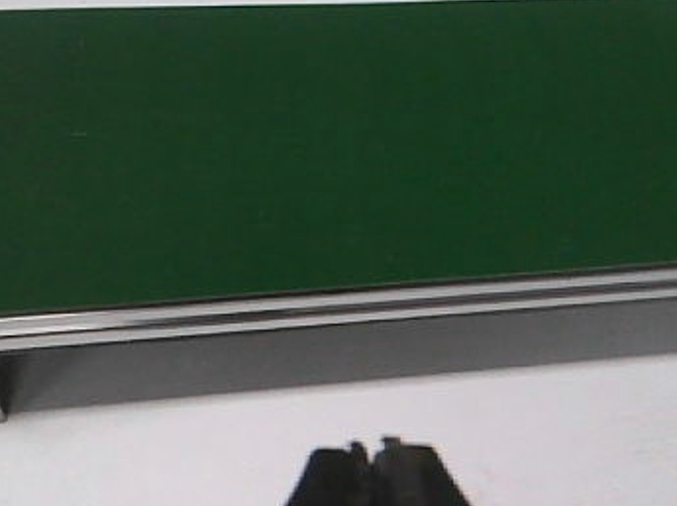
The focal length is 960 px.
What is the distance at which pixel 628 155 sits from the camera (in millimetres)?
389

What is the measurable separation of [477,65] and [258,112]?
9.8 centimetres

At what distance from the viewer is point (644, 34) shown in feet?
1.42

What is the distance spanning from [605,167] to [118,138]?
191 millimetres

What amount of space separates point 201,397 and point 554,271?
5.86 inches

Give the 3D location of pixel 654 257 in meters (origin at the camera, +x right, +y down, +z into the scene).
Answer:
(0.119, 0.002, 0.359)

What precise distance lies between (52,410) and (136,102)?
125 mm

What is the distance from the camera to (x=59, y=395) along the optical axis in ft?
1.26

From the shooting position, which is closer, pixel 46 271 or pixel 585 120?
pixel 46 271

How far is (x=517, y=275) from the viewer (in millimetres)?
350

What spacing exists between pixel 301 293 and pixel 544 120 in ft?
0.44

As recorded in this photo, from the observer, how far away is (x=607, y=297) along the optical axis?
0.36 metres

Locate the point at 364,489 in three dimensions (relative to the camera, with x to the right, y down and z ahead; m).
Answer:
(0.003, 0.027, 0.108)

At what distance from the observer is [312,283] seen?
1.118 feet

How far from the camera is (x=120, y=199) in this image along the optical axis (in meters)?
0.36

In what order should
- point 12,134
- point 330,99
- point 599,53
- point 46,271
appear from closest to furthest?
point 46,271
point 12,134
point 330,99
point 599,53

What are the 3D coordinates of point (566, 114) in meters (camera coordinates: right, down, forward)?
(0.095, -0.057, 0.399)

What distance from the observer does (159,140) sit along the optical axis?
374 mm

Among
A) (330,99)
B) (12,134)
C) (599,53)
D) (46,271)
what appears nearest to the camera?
(46,271)

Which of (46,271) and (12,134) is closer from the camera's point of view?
(46,271)

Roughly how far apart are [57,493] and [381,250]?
0.495 feet

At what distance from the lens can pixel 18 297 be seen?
1.078 feet

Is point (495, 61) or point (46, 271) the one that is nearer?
point (46, 271)
